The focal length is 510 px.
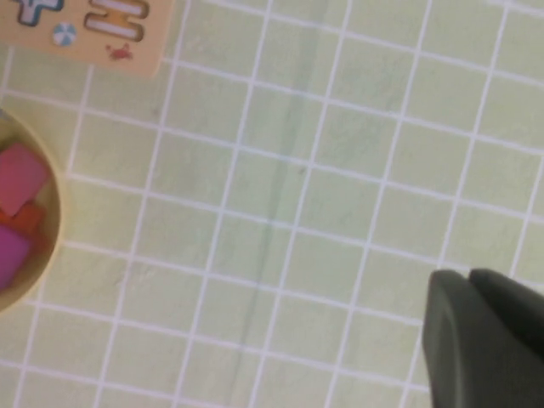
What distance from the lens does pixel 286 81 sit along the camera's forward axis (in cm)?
32.2

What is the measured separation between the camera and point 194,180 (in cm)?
32.4

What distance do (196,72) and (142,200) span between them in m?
0.087

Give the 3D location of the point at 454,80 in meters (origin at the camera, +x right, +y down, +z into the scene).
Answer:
(0.118, -0.081, 0.323)

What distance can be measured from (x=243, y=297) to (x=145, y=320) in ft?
0.212

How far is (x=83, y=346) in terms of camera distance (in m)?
0.329

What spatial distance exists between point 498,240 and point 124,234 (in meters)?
0.238

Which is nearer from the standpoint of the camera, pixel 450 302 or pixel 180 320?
pixel 450 302

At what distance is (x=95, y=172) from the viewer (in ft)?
1.065

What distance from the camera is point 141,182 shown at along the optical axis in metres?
0.324

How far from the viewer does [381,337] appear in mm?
335

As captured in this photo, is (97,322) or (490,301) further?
(97,322)

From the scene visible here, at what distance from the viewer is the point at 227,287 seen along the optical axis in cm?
32.9

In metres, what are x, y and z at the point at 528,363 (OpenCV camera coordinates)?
(0.038, 0.022, 0.076)

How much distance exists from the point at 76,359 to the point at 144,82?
0.181 metres

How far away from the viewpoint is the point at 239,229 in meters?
0.327

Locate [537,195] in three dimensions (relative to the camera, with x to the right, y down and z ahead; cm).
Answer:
(17.3, -0.9, 32.9)

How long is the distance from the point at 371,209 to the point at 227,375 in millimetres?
143

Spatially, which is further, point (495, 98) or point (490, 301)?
point (495, 98)

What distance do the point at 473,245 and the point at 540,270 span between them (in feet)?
0.156

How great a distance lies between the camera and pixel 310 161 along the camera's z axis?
0.325 metres
